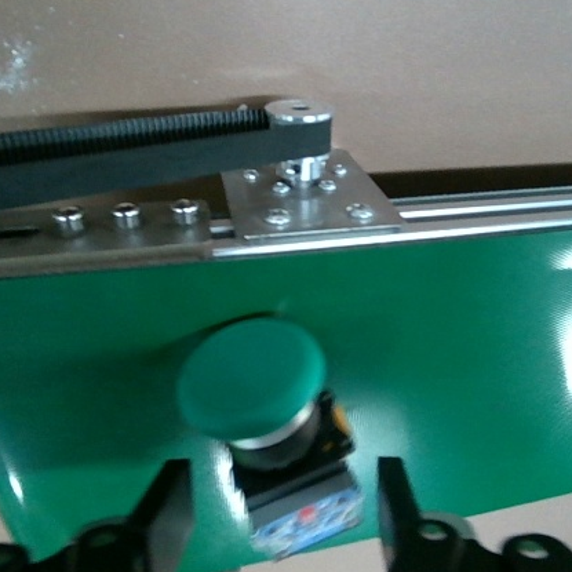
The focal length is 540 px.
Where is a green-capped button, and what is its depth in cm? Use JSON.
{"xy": [257, 370], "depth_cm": 15.4}
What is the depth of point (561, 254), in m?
0.173
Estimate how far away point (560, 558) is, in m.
0.102
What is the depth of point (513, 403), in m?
0.208
